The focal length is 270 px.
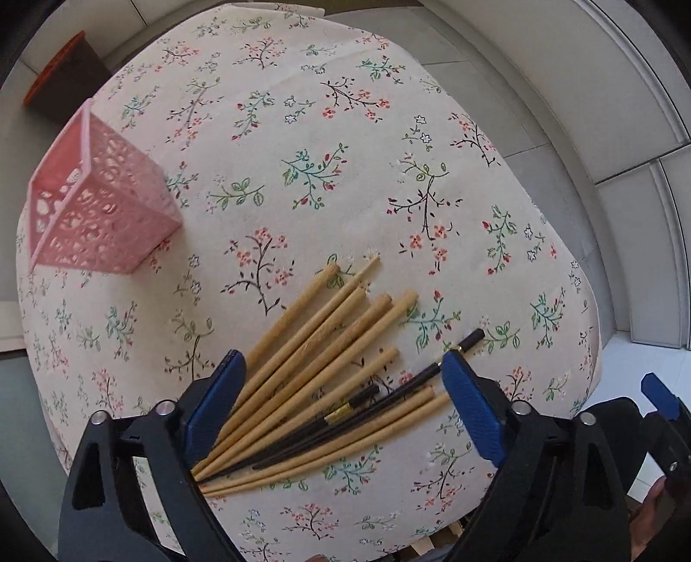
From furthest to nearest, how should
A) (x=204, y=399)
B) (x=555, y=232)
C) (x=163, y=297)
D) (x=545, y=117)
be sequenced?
(x=545, y=117)
(x=555, y=232)
(x=163, y=297)
(x=204, y=399)

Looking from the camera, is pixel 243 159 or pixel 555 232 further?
pixel 555 232

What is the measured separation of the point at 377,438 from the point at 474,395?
4.55 inches

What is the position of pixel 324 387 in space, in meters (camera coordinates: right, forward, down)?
(-0.014, 0.169, 0.070)

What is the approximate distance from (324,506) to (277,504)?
0.040m

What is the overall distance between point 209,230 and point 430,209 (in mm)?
158

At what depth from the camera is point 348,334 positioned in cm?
16.6

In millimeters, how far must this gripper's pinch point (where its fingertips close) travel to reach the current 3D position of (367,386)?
55

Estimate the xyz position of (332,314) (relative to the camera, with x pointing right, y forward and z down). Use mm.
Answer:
(-8, 168, 20)

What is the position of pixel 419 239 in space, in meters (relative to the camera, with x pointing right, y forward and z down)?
(0.051, 0.176, -0.029)

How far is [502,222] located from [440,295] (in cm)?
8.0

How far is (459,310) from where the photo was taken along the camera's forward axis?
0.576 feet

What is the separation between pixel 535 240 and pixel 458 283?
86mm

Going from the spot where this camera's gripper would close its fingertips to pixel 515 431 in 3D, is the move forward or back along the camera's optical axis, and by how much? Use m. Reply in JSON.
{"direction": "back", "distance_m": 0.072}

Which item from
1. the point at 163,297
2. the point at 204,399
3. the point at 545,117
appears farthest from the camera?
the point at 545,117

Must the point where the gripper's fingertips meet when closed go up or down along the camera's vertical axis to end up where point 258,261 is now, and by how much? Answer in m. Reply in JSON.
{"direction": "up", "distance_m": 0.049}

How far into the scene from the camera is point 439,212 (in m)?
0.178

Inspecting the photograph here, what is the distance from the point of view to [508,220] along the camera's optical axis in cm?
18.0

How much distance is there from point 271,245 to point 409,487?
220 millimetres

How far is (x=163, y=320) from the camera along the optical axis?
0.545 ft

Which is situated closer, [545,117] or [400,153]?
[400,153]

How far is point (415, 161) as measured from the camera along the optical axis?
0.179m

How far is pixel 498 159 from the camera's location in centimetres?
18.2

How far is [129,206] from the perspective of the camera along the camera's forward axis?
4.31 inches

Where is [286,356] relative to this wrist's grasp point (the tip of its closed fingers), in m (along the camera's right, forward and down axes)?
(-0.038, 0.035, 0.013)

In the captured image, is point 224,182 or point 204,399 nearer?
point 204,399

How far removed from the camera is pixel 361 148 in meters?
0.177
